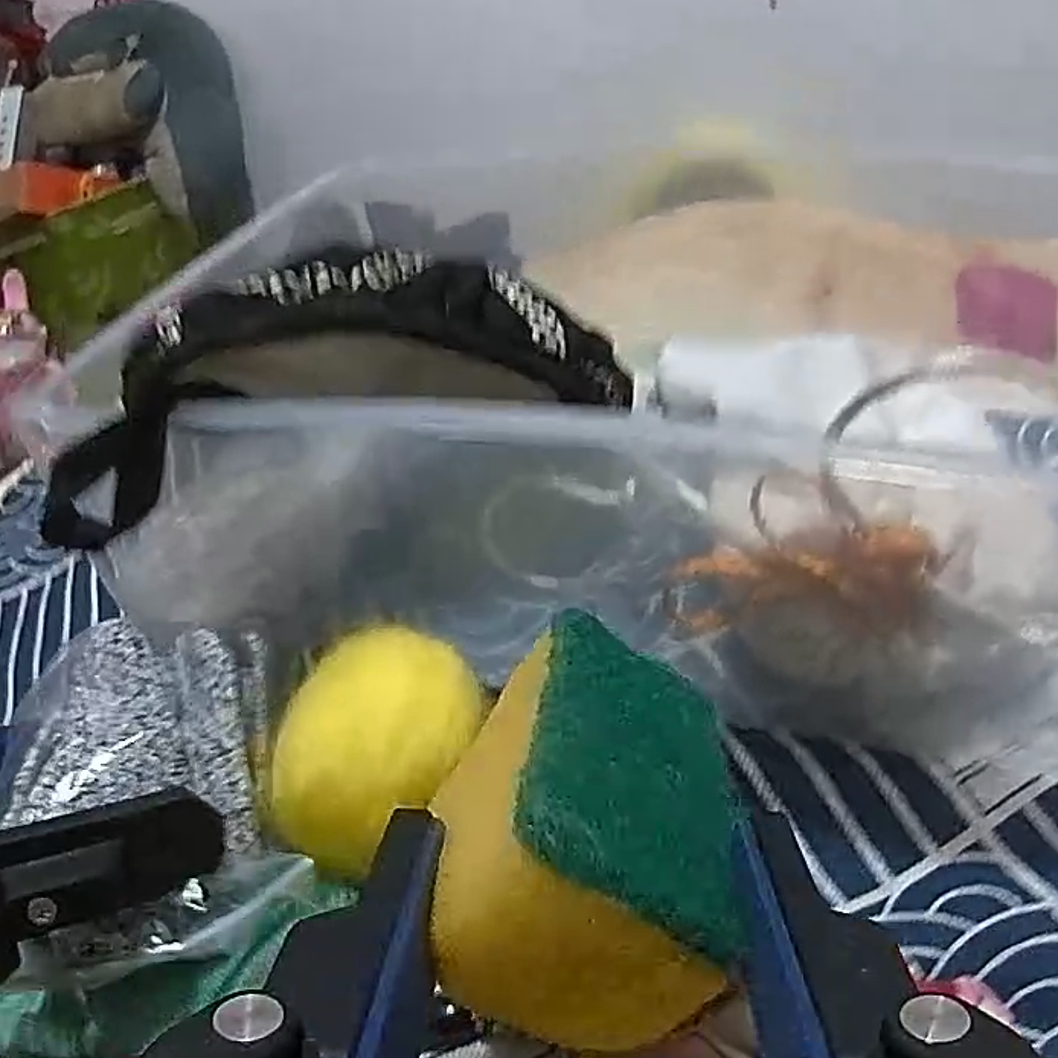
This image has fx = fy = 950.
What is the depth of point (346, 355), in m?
0.189
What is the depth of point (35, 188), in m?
1.256
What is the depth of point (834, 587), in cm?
15.2
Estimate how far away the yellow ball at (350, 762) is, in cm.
17.1
